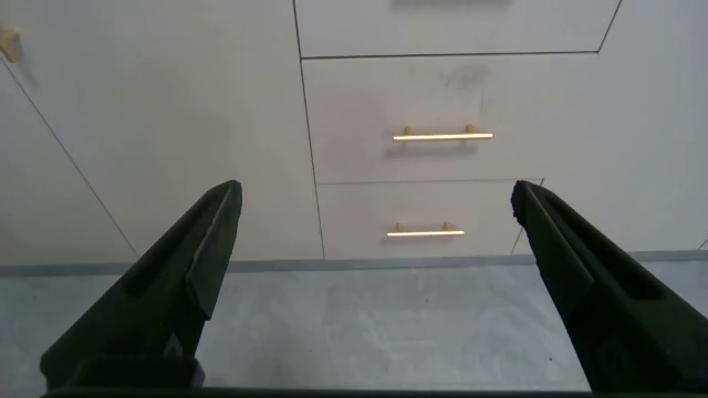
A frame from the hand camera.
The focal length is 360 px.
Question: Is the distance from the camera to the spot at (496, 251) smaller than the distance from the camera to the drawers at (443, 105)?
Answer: No.

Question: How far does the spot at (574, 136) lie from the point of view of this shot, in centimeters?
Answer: 57.3cm.

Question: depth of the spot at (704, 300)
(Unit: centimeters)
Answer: 74.1cm.

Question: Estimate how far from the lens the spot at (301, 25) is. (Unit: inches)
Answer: 17.1in.

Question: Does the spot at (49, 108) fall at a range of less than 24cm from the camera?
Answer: No.

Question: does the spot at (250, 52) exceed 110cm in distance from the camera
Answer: No.

